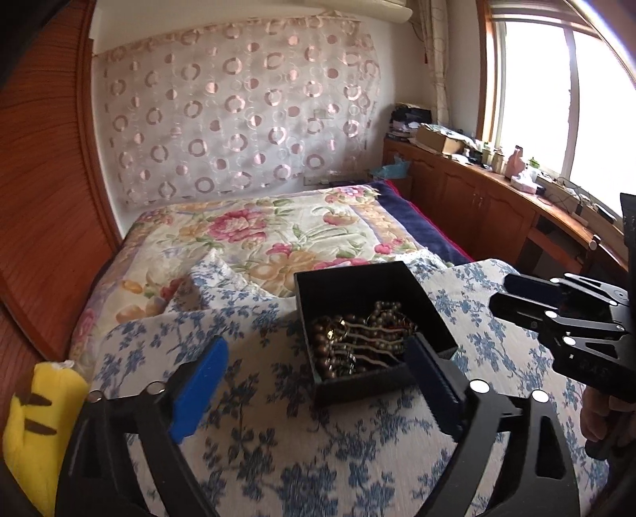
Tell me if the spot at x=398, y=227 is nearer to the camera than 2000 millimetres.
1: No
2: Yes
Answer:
2
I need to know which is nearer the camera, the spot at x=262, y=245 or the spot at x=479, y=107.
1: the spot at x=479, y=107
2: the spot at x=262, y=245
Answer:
2
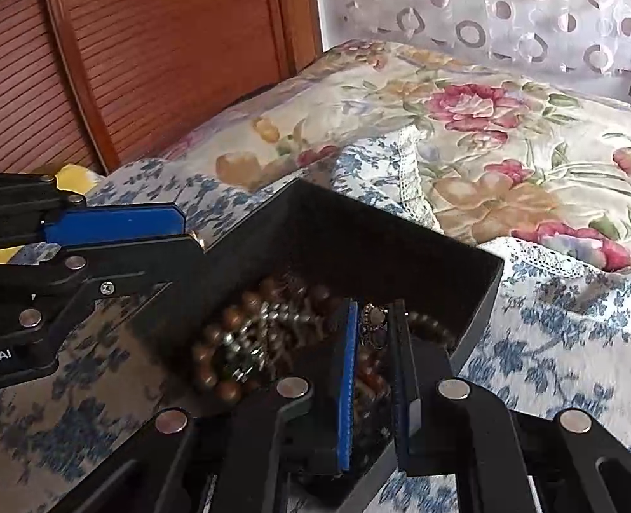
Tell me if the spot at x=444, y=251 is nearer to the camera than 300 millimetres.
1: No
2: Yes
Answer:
2
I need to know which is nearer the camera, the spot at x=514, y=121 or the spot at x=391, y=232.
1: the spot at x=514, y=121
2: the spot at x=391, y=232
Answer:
2
